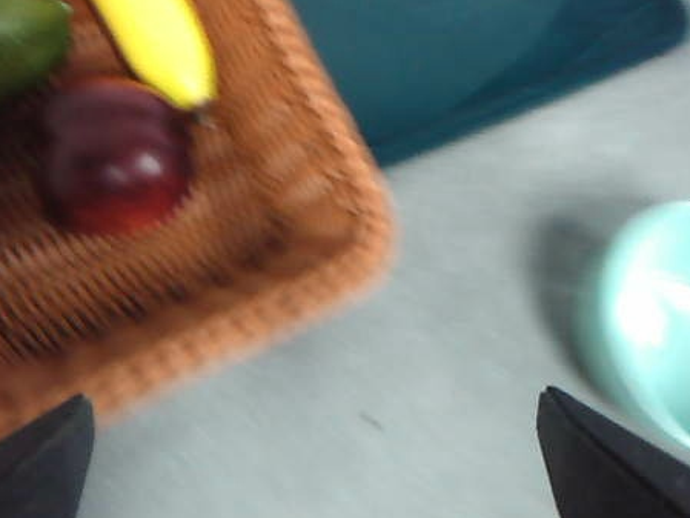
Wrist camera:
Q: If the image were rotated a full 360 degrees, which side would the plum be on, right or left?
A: left
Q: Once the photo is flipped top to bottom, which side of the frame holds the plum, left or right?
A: left
